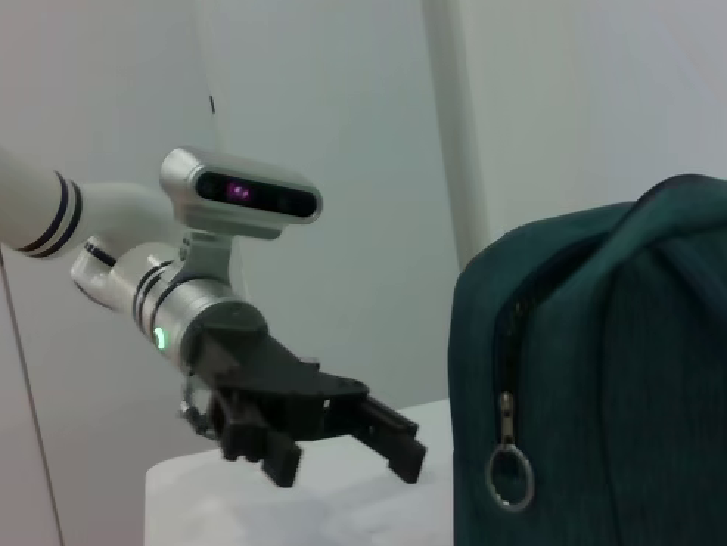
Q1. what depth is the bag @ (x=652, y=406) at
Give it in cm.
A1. 36.0 centimeters.

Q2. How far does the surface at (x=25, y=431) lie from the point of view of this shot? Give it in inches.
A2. 61.0 inches.

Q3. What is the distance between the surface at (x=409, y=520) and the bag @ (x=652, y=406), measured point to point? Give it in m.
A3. 0.221 meters.

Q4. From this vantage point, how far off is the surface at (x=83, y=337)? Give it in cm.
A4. 155.6 centimeters.

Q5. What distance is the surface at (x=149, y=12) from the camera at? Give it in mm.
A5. 1480 millimeters.

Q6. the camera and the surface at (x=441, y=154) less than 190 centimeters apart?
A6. Yep.

